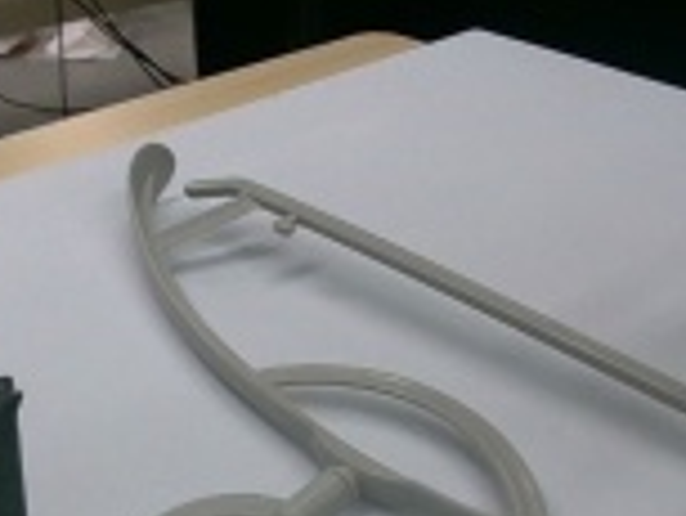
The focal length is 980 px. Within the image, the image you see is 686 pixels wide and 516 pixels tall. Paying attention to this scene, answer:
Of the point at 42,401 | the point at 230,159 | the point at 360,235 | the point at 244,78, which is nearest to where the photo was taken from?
the point at 42,401

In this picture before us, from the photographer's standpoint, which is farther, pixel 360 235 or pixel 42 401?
pixel 360 235

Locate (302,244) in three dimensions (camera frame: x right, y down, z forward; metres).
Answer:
(-0.019, -0.005, 0.446)

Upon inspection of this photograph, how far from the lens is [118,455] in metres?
0.317

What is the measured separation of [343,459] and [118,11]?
1727 mm

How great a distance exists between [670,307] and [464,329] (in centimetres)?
9.2

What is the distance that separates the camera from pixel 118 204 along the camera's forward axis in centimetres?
47.5

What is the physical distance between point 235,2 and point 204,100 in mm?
980

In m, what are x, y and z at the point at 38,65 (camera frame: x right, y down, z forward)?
(-0.746, -0.466, 2.408)

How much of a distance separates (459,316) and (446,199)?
0.109 meters

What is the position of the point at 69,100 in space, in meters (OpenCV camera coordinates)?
(-0.637, -0.360, 2.287)

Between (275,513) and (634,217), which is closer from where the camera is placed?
(275,513)

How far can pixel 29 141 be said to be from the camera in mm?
586

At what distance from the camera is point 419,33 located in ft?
4.877

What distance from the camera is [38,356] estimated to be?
14.34 inches

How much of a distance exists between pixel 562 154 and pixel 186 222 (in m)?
0.221

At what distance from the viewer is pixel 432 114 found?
1.947 ft

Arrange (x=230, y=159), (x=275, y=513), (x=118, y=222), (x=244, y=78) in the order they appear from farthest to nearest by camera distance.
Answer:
(x=244, y=78), (x=230, y=159), (x=118, y=222), (x=275, y=513)

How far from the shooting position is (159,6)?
79.98 inches

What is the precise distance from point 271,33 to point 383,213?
1.217 m

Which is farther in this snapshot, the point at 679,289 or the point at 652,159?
the point at 652,159

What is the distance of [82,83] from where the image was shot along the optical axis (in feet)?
7.569

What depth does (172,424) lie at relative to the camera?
1.090ft
